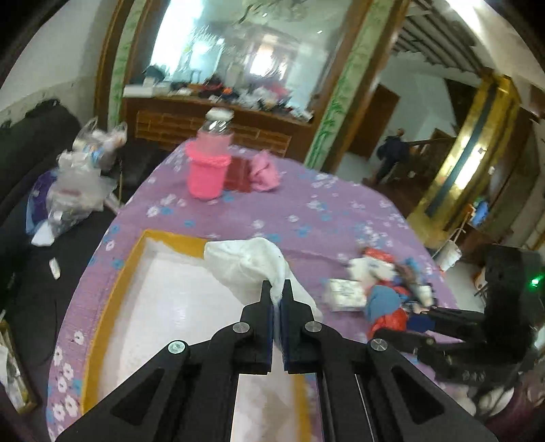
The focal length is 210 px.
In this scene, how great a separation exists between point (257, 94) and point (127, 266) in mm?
1120

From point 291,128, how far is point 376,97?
3.364 m

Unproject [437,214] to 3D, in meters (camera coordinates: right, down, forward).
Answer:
(1.730, -0.161, 1.738)

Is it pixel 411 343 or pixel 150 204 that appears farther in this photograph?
pixel 150 204

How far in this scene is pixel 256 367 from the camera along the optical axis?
6.7cm

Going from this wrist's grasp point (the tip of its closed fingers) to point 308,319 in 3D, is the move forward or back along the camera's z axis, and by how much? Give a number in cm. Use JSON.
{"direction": "back", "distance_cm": 4.3}

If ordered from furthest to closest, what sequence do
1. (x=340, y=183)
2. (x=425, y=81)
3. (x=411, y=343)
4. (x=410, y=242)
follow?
1. (x=425, y=81)
2. (x=340, y=183)
3. (x=410, y=242)
4. (x=411, y=343)

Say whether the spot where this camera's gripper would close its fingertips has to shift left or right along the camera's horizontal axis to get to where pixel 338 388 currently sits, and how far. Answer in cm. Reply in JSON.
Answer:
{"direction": "right", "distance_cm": 2.0}

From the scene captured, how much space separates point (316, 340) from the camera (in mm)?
72

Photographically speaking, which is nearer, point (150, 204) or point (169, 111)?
point (150, 204)

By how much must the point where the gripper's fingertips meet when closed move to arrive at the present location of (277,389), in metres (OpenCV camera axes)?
(0.005, 0.154, 0.065)

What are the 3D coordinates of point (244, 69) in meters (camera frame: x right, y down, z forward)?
(-0.172, -0.933, 0.968)

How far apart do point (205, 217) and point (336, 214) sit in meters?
0.349

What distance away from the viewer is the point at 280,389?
19.6cm

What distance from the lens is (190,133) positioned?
1003 mm

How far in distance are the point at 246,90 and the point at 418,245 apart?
3.811 feet

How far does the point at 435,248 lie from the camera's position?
188.8 cm

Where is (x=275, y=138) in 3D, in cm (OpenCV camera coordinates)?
(1.3, -50.3, 109.8)

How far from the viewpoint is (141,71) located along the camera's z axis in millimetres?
749

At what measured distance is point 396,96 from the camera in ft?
9.723

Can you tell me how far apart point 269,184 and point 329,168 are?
95.2 centimetres

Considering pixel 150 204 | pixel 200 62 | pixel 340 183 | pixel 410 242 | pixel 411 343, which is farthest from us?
pixel 200 62

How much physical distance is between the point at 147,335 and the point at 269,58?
134.2 cm

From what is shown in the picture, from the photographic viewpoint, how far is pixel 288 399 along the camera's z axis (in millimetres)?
188

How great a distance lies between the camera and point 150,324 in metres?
0.200

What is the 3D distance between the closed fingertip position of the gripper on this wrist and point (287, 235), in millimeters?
294

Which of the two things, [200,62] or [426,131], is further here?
[426,131]
